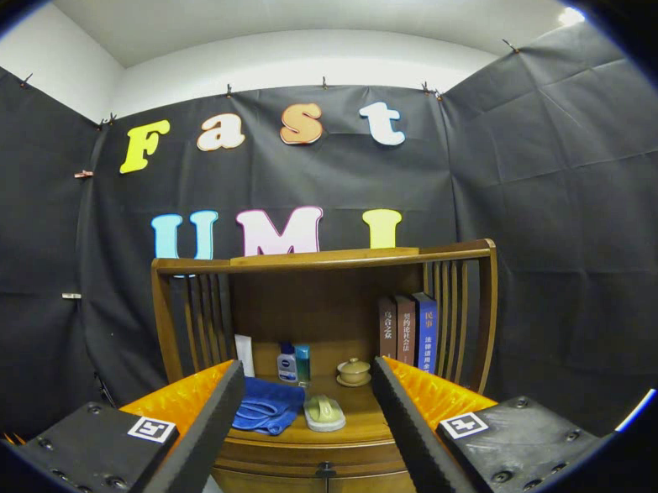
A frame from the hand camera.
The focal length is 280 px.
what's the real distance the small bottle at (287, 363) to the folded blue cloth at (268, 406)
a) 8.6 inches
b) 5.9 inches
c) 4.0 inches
a)
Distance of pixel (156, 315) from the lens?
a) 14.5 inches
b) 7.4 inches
a)
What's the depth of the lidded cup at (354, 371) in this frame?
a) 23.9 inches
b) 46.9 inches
a)
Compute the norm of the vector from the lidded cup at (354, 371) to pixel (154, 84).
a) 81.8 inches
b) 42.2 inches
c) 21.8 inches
a)
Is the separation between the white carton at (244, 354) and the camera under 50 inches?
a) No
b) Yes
b)
